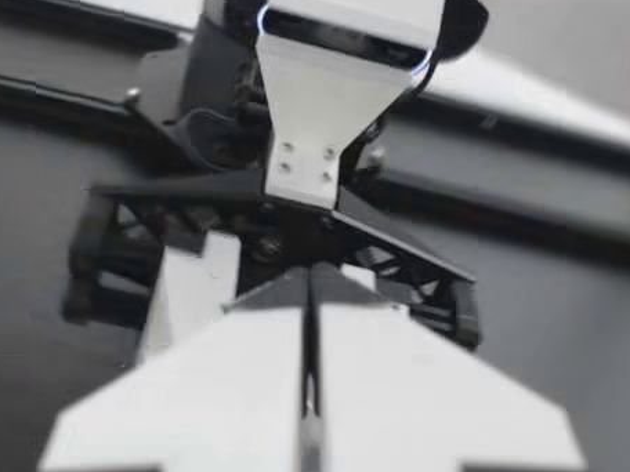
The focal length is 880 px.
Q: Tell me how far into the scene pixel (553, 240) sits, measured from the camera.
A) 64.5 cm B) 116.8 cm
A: A
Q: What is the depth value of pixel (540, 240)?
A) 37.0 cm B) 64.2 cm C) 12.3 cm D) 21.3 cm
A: B
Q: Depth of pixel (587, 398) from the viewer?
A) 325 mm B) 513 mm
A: B
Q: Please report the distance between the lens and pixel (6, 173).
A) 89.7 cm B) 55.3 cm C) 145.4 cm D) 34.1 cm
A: B
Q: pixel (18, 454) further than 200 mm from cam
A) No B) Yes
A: B
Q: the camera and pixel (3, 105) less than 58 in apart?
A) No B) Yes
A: B
